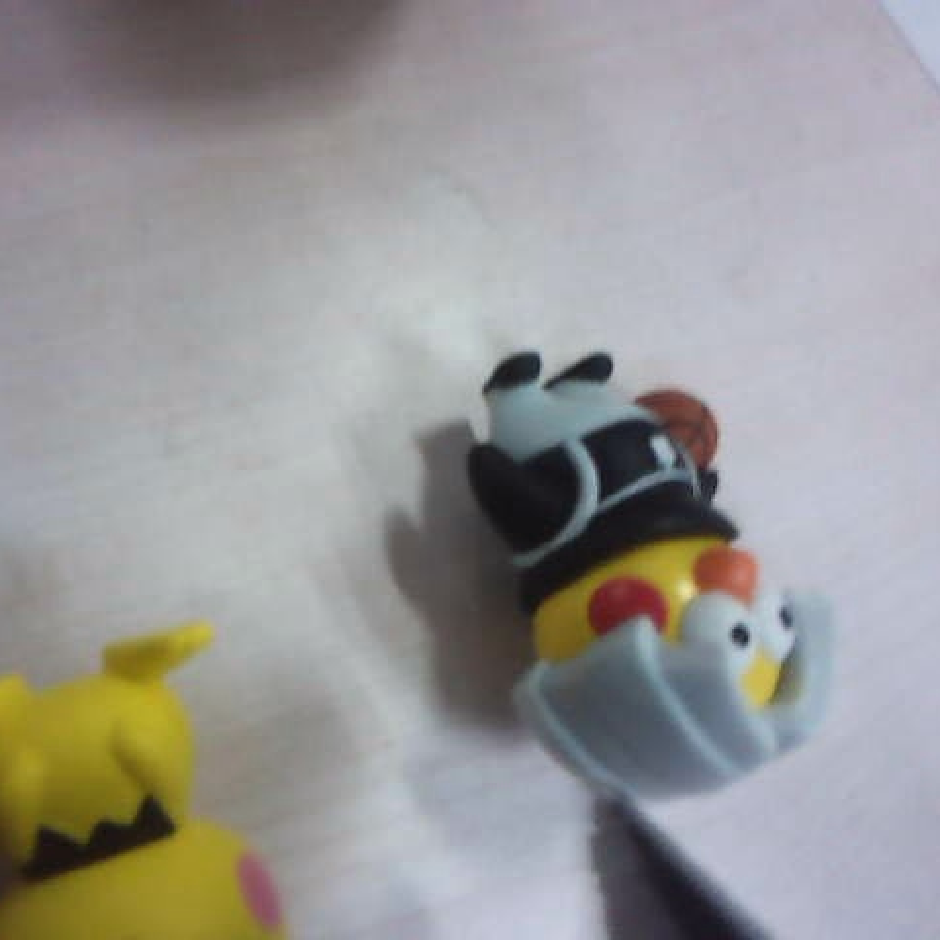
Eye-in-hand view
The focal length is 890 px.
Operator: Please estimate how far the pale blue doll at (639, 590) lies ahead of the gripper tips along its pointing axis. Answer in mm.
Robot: Around 21 millimetres
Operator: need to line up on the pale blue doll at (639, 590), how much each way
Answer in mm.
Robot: Right 44 millimetres, up 16 millimetres
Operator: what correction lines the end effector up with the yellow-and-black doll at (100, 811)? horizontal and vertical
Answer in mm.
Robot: Left 14 millimetres, up 9 millimetres
